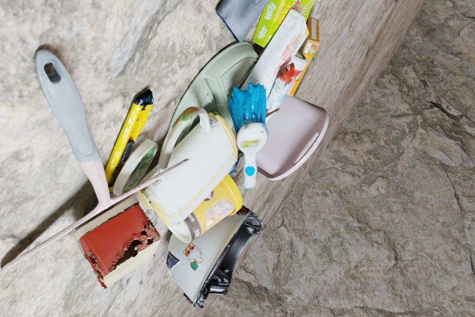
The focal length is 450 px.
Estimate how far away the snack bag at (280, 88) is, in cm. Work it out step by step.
Edge pixels: (292, 63), (266, 120)
Real size across the line of sight ≈ 11.0 cm
Size in the image = √((292 - 266)² + (120 - 63)²) = 63 px
Distance from the camera = focal length × real size / size in the image = 450 × 11.0 / 63 = 78.6 cm
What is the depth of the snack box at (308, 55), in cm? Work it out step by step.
Edge pixels: (313, 17), (293, 95)
Real size across the line of sight ≈ 16.3 cm
Size in the image = √((313 - 293)² + (95 - 17)²) = 81 px
Distance from the camera = focal length × real size / size in the image = 450 × 16.3 / 81 = 90.6 cm
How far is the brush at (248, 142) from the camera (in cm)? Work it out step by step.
Edge pixels: (247, 85), (255, 185)
Real size across the line of sight ≈ 17.4 cm
Size in the image = √((255 - 247)² + (185 - 85)²) = 100 px
Distance from the camera = focal length × real size / size in the image = 450 × 17.4 / 100 = 78.3 cm
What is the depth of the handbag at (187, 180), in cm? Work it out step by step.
Edge pixels: (222, 117), (162, 215)
Real size across the line of sight ≈ 16.5 cm
Size in the image = √((222 - 162)² + (215 - 117)²) = 115 px
Distance from the camera = focal length × real size / size in the image = 450 × 16.5 / 115 = 64.6 cm
